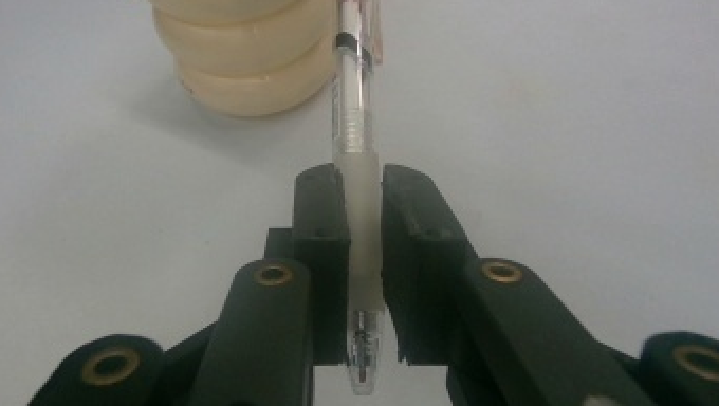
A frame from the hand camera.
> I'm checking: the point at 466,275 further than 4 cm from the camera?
yes
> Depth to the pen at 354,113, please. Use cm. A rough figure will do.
11
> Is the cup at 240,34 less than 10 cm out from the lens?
no
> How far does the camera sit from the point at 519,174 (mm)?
249
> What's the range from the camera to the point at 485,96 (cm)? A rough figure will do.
28
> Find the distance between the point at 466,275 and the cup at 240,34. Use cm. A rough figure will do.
19
